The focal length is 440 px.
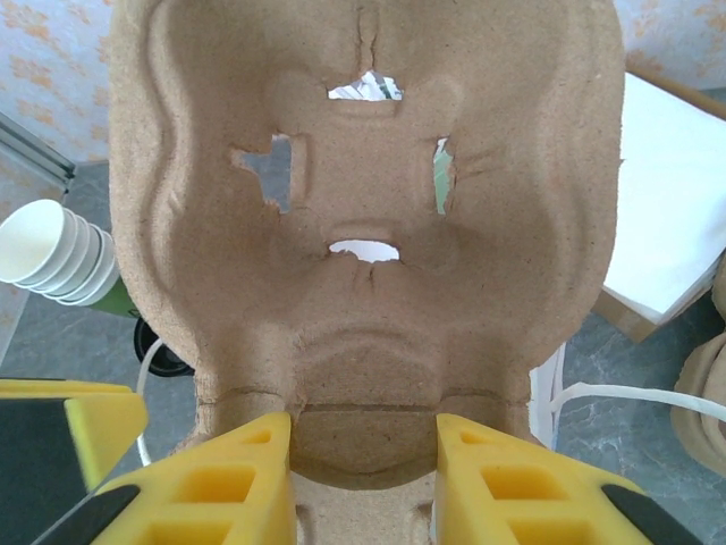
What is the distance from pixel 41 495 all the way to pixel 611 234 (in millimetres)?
194

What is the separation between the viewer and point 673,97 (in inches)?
16.90

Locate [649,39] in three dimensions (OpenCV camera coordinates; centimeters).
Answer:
(27.9, -22.7, 43.5)

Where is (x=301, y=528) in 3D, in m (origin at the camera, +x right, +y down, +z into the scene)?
(-0.015, 0.057, 0.097)

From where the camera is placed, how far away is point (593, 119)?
0.089m

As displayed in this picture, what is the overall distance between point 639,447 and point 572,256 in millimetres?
369

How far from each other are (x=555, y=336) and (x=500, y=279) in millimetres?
18

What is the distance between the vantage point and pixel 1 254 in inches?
16.80

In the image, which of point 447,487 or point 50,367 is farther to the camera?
point 50,367

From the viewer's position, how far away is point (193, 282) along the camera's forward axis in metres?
0.095

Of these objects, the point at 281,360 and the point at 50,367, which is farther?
the point at 50,367

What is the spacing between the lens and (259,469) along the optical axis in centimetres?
6.8

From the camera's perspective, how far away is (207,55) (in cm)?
9.3

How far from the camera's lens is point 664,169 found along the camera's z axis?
0.406 m

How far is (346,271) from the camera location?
11.6cm

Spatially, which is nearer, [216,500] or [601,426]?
[216,500]

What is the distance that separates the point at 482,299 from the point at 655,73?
0.508 m
